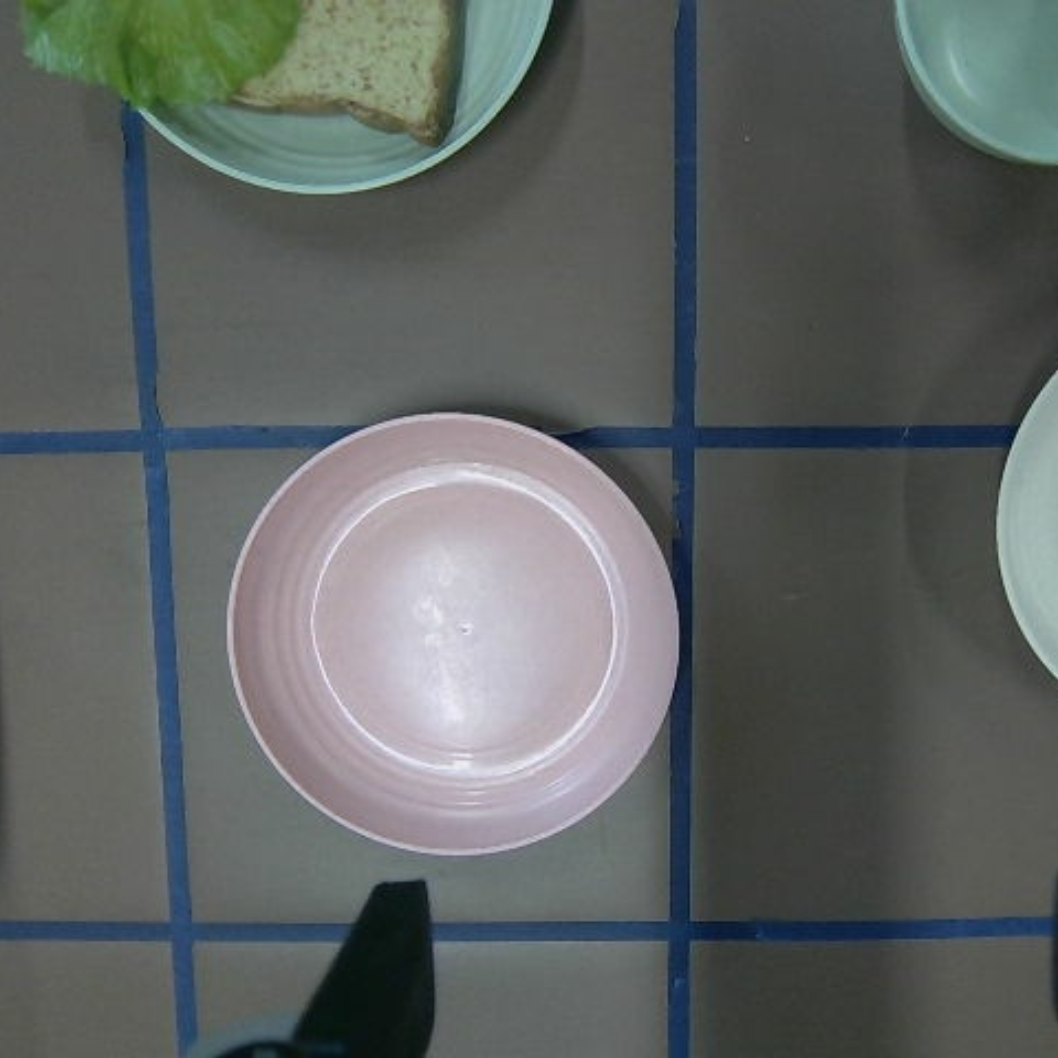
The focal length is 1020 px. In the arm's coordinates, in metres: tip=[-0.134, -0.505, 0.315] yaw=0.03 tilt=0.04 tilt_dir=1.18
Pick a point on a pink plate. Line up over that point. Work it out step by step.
Pink plate: at (455, 631)
Going straight down, the gripper lands at: (677, 606)
Gap right in the picture ≈ -0.105 m
Gap up in the picture ≈ -0.012 m
Picture right, in the arm's axes = (cos(yaw), sin(yaw)) = (cos(0.03), sin(0.03)) = (1.000, 0.030)
Picture up, in the arm's axes = (-sin(yaw), cos(yaw)) = (-0.030, 1.000)
Move = gap right × picture right + gap up × picture up = -0.105 × (1.000, 0.030) + (-0.012) × (-0.030, 1.000) = (-0.105, -0.015) m
Goal = tip + move = (-0.134, -0.505) + (-0.105, -0.015) = (-0.239, -0.520) m
Length of the move = √((-0.105)² + (-0.015)²) = 0.106 m
Lined up to begin with (within 0.02 m)? 0.106 ≥ 0.02, so no
